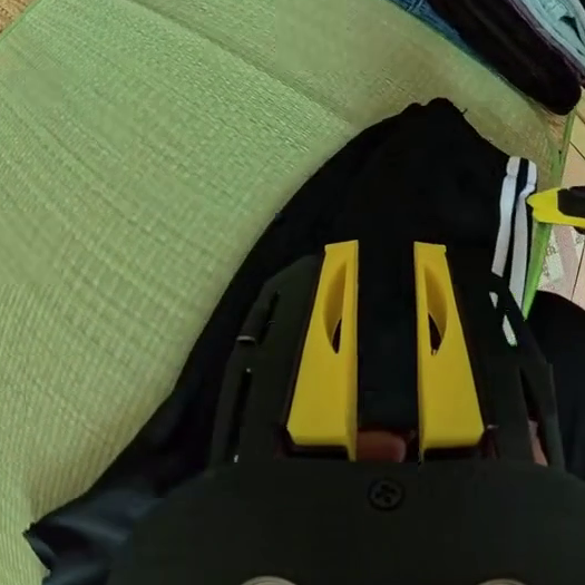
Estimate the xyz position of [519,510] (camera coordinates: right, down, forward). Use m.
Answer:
(0.036, 0.041, 0.038)

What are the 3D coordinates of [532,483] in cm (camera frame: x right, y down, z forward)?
(4.0, 3.8, 4.0)

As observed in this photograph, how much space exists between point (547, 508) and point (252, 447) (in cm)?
6.2

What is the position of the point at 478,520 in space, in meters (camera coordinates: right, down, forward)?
(0.028, 0.041, 0.040)

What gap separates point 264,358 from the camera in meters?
0.087

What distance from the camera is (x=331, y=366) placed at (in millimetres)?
81

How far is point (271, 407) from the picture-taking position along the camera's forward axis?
0.075 metres

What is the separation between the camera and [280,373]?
0.082 m

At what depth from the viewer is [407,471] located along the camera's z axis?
0.166 ft

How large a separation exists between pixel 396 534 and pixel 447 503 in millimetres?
11

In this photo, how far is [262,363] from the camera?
0.086 m

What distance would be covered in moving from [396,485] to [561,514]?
32 millimetres

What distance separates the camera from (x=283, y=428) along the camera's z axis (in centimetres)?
7.2

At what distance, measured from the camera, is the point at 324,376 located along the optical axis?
0.079 m

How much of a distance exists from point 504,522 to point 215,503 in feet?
0.173

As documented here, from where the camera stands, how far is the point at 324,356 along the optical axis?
84 mm

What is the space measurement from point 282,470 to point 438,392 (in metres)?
0.040
